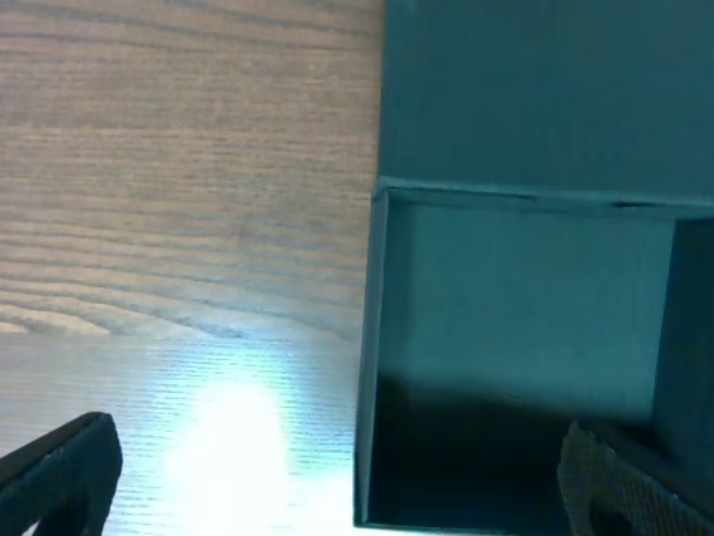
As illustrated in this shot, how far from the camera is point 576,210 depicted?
30.3 centimetres

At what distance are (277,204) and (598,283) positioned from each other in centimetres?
22.0

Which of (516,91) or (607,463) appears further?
(516,91)

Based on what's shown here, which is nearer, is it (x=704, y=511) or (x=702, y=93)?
(x=704, y=511)

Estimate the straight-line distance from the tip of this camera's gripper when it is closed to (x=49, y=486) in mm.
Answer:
48

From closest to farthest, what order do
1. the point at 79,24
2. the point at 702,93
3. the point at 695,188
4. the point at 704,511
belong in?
the point at 704,511
the point at 695,188
the point at 702,93
the point at 79,24

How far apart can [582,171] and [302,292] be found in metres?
0.182

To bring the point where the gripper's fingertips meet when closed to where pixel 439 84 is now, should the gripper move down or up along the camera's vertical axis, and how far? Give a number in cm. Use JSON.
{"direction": "up", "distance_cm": 13.1}

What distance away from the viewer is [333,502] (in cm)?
34.0

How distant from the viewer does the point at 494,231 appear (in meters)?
0.322

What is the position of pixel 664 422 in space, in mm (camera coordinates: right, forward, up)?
(197, 317, -99)

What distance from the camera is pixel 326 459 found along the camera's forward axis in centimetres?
33.7

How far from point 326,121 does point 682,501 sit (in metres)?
0.289

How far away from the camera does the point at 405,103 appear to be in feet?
0.822

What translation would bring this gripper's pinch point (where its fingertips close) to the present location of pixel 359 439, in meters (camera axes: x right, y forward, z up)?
(0.006, 0.183, -0.065)

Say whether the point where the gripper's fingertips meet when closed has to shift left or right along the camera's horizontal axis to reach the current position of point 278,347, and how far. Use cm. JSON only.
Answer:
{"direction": "left", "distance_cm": 4.9}

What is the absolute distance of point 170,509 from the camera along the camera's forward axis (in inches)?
13.39

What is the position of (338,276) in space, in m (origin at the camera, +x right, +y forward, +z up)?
(-0.013, 0.326, -0.005)

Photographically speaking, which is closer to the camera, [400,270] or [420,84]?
[420,84]

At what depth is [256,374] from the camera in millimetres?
331

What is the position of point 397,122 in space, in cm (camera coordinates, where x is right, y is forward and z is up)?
(2.0, 24.6, 7.3)

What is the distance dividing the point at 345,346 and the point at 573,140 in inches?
7.28

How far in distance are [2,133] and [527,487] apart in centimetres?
43.0

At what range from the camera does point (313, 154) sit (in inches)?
12.55

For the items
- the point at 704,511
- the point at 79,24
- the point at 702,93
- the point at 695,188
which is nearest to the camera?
the point at 704,511

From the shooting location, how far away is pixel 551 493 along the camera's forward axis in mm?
321

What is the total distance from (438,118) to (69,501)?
22.4 cm
